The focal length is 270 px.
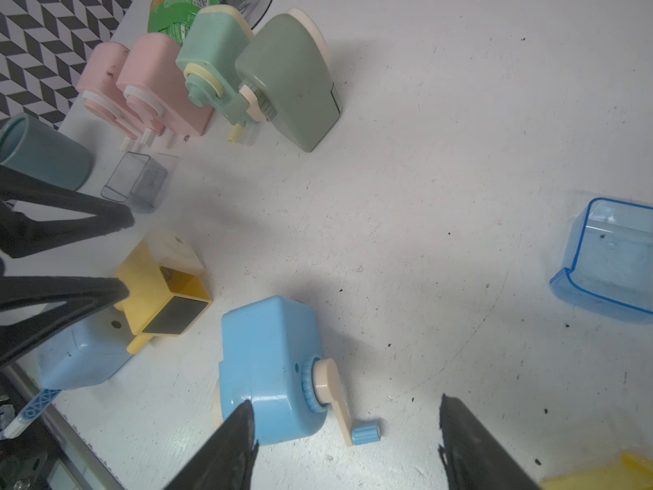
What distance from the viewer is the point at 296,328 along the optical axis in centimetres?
18.5

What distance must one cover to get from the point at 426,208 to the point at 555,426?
15.2 centimetres

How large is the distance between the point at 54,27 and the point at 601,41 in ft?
2.575

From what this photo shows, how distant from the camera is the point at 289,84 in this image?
22.9cm

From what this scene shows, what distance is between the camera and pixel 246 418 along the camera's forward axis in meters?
0.084

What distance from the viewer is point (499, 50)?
253mm

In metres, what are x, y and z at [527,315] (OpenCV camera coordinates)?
(0.133, 0.044, 0.184)

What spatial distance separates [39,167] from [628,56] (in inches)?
24.95

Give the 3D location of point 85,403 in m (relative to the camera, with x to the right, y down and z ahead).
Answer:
(-0.242, 0.148, 0.266)

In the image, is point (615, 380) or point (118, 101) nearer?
point (615, 380)

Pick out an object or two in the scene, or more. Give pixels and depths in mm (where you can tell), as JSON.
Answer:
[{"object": "clear blue tray", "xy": [631, 258]}, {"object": "tabletop", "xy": [428, 169], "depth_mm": 236}, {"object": "yellow tray", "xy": [618, 475]}]

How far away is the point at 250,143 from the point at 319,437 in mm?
269

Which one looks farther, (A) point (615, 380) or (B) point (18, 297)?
(A) point (615, 380)

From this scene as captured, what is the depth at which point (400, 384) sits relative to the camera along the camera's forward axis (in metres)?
0.192

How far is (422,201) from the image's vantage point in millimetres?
228

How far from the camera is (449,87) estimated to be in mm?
255

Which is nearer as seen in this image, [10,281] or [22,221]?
[10,281]

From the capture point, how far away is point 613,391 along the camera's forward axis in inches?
6.33
